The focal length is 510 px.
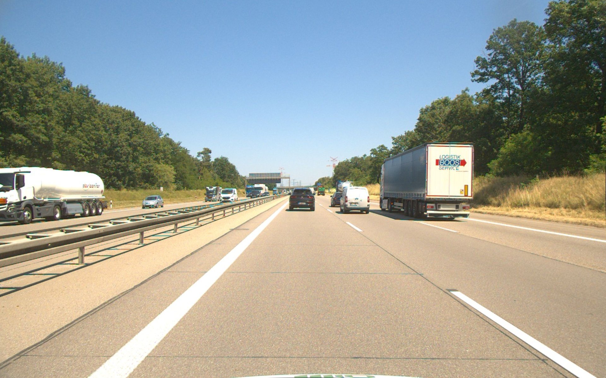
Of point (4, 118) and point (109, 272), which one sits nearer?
point (109, 272)

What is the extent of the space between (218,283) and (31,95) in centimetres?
6872

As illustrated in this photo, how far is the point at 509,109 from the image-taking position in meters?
57.5

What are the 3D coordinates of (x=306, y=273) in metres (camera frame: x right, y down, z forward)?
(-0.02, 1.56, 9.53)

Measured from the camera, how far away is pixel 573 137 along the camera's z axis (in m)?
43.0

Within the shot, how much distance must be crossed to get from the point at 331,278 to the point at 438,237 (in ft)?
30.2

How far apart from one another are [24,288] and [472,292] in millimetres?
6991

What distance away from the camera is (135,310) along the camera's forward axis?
6500 mm

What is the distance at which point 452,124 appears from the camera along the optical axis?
232 ft

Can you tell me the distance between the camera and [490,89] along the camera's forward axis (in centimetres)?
6347

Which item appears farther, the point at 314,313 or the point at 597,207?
the point at 597,207

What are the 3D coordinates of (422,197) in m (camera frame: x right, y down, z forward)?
(6.32, 0.61, 28.23)

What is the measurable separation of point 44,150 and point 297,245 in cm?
7584

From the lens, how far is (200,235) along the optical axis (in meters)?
17.5

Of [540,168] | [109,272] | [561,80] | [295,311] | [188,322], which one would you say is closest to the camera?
[188,322]

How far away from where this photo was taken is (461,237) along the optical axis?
56.5ft

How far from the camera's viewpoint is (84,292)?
766 cm

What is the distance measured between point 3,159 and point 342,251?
6124 centimetres

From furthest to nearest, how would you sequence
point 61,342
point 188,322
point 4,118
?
point 4,118
point 188,322
point 61,342

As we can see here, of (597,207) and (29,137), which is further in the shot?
(29,137)

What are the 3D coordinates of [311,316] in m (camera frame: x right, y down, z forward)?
(0.04, 1.53, 6.25)

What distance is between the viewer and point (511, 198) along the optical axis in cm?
3907

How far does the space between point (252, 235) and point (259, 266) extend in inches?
289
